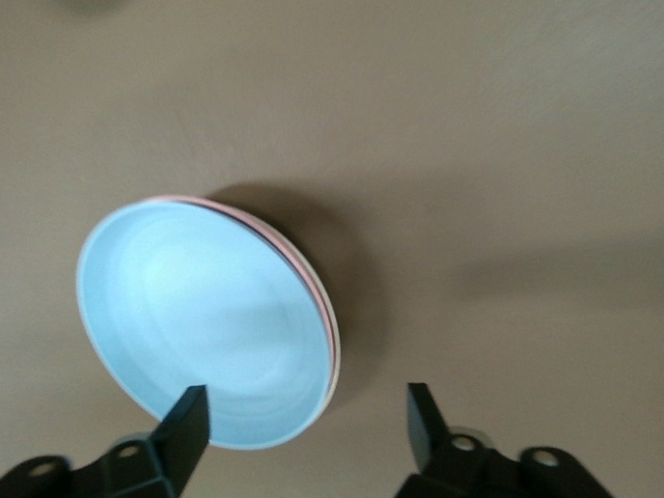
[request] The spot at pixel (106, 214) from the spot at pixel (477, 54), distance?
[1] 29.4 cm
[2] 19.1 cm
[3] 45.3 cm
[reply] 1
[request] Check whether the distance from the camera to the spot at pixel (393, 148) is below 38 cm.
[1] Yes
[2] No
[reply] 1
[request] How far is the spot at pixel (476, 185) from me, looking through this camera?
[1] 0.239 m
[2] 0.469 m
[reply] 1
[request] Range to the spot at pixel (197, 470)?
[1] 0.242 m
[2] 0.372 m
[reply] 2
